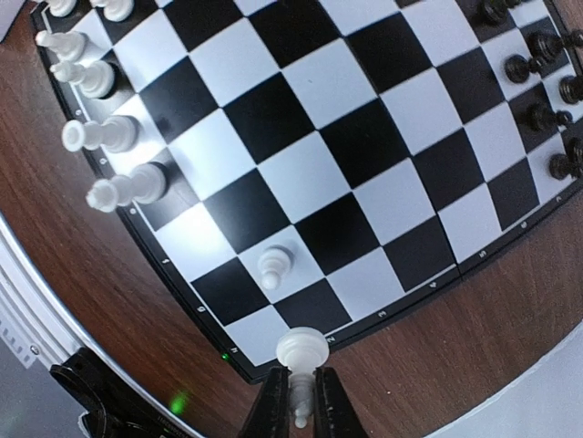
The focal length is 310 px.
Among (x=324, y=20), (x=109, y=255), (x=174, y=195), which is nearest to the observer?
(x=324, y=20)

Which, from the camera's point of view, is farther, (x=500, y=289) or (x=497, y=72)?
(x=500, y=289)

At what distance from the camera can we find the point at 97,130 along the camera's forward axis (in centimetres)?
10.8

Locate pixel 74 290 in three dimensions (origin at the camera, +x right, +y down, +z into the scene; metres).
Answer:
(-0.158, 0.053, 0.177)

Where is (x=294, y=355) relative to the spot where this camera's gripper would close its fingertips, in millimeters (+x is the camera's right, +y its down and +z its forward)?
(-2, -7, 8)

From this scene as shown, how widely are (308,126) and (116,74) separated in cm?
10.1

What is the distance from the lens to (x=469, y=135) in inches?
5.18

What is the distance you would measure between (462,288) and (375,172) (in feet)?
0.325

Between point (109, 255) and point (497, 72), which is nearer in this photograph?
point (497, 72)

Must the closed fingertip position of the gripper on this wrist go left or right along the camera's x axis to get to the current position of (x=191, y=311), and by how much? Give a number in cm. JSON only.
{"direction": "left", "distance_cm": 5.9}

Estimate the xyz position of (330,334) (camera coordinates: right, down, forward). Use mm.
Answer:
(19, 64, 160)

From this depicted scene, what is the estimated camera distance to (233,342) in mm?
163

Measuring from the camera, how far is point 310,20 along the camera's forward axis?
0.120m

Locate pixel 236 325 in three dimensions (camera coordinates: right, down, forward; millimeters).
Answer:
(-32, 59, 159)

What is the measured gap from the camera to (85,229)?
0.542 ft

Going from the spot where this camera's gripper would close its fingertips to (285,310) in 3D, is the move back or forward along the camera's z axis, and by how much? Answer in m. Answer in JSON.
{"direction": "forward", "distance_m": 0.064}

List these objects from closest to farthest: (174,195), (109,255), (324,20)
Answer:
1. (324,20)
2. (174,195)
3. (109,255)

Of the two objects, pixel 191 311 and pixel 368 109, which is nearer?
pixel 368 109

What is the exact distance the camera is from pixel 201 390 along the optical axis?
19.6 cm

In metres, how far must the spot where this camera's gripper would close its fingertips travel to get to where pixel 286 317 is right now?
0.066

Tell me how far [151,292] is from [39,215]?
101 millimetres

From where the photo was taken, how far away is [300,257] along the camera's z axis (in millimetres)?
148

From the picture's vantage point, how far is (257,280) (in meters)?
0.152

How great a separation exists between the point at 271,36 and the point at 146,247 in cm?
12.0

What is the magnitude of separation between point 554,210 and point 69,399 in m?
0.420

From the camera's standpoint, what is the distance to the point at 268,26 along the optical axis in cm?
12.1

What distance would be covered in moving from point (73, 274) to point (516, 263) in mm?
299
